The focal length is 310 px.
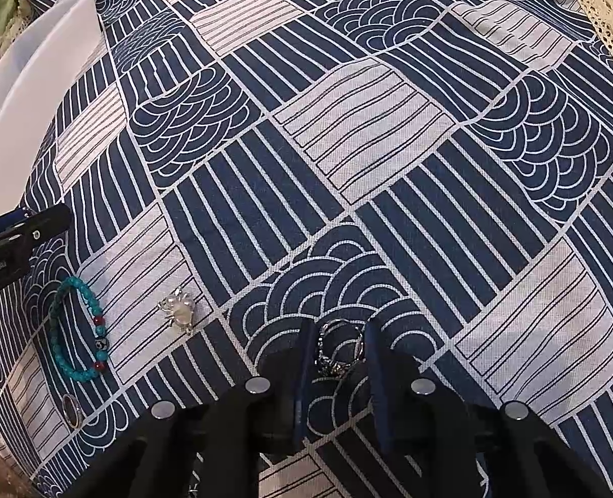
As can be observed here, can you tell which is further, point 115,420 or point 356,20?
point 356,20

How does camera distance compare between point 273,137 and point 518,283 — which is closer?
point 518,283

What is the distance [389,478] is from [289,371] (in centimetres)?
7.8

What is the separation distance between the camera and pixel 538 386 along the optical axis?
102 mm

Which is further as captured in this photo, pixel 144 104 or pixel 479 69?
pixel 144 104

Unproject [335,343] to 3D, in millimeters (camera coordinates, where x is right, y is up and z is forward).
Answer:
(12, -39, 126)

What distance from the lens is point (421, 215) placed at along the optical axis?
133 millimetres

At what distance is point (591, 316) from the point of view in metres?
0.095

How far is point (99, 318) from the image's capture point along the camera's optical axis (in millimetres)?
144

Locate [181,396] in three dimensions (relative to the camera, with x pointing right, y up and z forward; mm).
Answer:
(-62, -70, 131)

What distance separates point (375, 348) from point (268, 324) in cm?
5.2

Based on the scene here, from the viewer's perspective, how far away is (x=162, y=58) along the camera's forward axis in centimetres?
19.3

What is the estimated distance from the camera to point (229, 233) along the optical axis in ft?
0.477

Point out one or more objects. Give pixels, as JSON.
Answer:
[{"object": "silver ring", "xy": [339, 347]}]

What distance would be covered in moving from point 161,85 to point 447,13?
0.206m

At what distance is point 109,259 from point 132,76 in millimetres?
150

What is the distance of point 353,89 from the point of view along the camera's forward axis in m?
0.155

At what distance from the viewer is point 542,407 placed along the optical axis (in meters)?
0.099
